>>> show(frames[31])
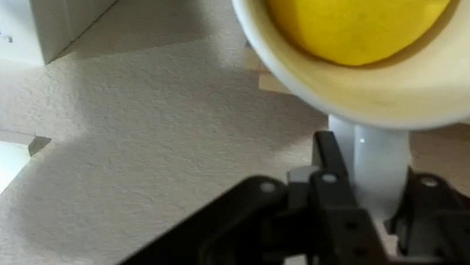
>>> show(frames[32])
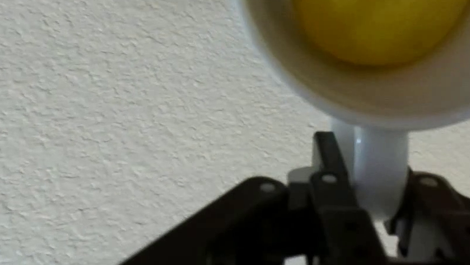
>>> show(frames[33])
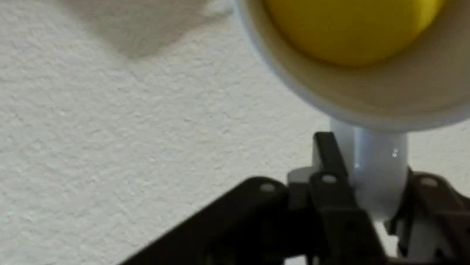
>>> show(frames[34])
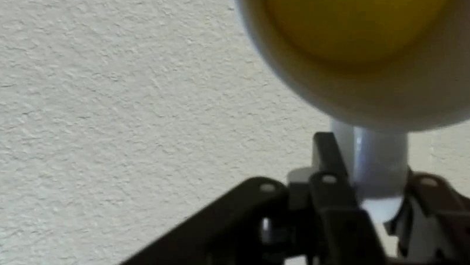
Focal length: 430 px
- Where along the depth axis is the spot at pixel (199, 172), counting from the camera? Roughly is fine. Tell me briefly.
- Somewhere near 39 centimeters.
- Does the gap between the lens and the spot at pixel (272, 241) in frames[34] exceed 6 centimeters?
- Yes.
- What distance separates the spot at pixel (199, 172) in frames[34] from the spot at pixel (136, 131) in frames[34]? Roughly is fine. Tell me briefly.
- Looks like 7 centimeters.
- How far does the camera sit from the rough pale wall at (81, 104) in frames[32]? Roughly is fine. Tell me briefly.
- It's 35 centimeters away.
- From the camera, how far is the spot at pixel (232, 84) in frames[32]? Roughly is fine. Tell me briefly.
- 38 centimeters, roughly.
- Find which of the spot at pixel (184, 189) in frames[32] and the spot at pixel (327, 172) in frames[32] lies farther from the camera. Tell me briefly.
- That would be the spot at pixel (184, 189) in frames[32].
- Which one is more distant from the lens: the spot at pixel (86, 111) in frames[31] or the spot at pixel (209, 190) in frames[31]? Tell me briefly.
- My answer is the spot at pixel (86, 111) in frames[31].
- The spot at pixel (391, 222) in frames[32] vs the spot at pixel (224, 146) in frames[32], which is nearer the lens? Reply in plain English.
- The spot at pixel (391, 222) in frames[32], by the look of it.
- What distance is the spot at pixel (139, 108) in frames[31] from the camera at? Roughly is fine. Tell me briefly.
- Its depth is about 56 centimeters.
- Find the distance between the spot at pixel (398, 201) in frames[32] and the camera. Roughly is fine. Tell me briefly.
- 13 centimeters or so.
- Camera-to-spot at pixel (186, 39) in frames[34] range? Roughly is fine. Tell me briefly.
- 38 centimeters from the camera.
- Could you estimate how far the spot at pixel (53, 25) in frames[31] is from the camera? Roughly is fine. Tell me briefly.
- About 62 centimeters from the camera.
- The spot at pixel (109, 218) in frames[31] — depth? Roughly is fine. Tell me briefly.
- It's 43 centimeters away.
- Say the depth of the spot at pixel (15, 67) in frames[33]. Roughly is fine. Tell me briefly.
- Looks like 38 centimeters.
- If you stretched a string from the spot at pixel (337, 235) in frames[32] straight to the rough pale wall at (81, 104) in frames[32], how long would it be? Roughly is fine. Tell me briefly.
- About 30 centimeters.
